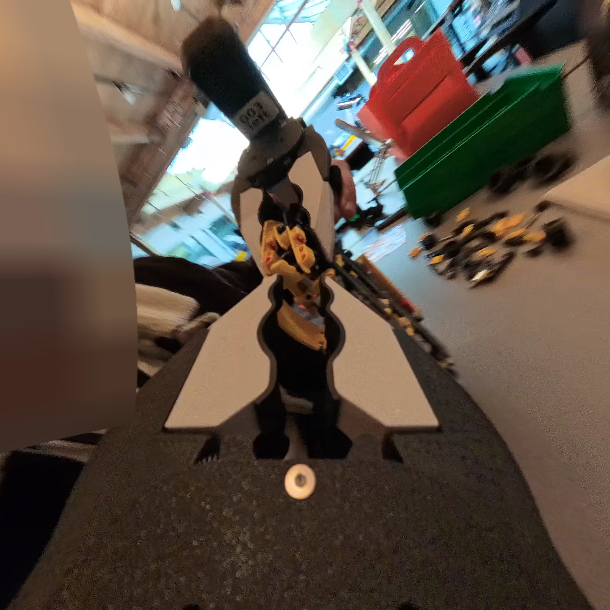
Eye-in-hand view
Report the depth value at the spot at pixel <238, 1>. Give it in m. 3.661
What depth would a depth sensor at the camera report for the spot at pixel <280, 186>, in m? 0.244
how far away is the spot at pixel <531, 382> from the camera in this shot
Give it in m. 0.235
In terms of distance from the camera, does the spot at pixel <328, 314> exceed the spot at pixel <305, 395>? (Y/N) N
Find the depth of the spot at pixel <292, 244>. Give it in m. 0.164
